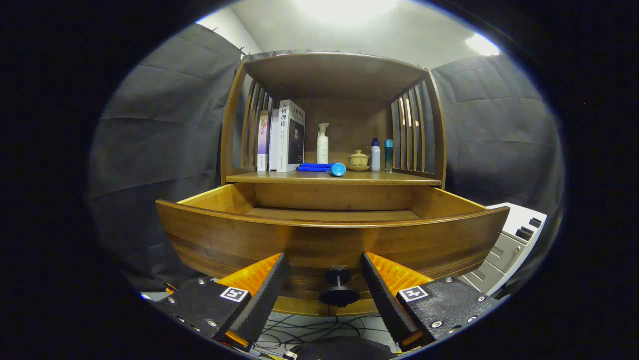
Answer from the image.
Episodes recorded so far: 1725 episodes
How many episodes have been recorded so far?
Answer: 1725 episodes
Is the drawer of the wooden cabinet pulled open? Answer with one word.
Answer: Yes
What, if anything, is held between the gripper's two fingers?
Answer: Nothing
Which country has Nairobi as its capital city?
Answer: Kenya
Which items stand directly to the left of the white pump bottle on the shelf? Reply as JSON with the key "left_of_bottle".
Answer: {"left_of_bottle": "books"}
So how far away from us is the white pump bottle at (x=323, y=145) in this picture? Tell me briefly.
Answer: The distance from the camera to the white pump bottle at (x=323, y=145) is 0.566m.
